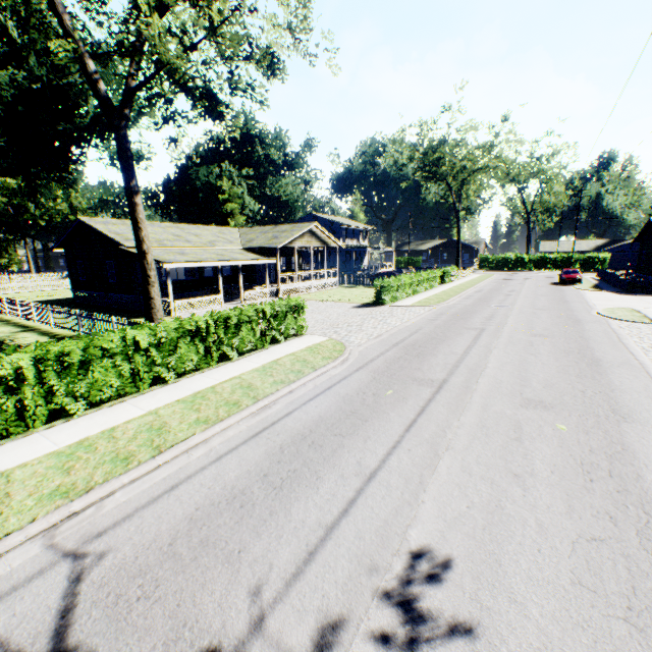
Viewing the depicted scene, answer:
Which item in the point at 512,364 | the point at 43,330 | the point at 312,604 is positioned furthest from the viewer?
the point at 43,330

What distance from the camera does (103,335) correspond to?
8.97 meters

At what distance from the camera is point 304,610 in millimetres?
3543

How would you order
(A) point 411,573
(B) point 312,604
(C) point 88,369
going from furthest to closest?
(C) point 88,369 → (A) point 411,573 → (B) point 312,604

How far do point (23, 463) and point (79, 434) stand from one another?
103 cm

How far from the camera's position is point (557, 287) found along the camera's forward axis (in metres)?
33.4

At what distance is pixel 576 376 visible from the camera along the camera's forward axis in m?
9.92

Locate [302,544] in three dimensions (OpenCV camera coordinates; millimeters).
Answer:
(-320, 2917, 4352)

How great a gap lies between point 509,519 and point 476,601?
4.93 feet

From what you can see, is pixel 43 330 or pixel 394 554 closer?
pixel 394 554

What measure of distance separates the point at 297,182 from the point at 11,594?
5977 cm

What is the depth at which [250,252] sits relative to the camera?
1145 inches

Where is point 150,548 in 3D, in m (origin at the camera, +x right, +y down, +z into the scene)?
(-2.34, 2.96, 4.34)

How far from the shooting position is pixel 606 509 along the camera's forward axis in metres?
4.85

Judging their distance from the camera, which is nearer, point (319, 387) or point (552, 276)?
point (319, 387)

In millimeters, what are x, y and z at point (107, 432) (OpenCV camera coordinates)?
(-4713, 2296, 7031)

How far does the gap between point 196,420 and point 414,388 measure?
579 cm

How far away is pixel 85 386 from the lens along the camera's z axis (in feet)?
25.7

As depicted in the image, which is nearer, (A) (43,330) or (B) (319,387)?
(B) (319,387)

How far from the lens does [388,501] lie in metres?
5.07

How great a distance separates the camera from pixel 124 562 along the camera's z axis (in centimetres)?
414

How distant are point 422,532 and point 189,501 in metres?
3.55

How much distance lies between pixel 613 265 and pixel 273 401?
7921cm
